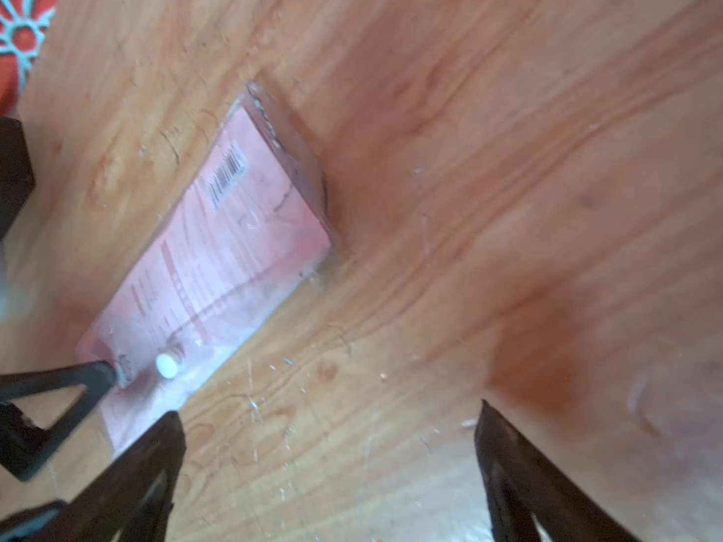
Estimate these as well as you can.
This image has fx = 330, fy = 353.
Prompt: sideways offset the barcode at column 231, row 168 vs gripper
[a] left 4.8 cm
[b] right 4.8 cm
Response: a

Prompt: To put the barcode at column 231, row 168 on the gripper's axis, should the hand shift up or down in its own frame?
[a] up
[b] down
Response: a

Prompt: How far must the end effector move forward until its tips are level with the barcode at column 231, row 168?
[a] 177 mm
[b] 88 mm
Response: b

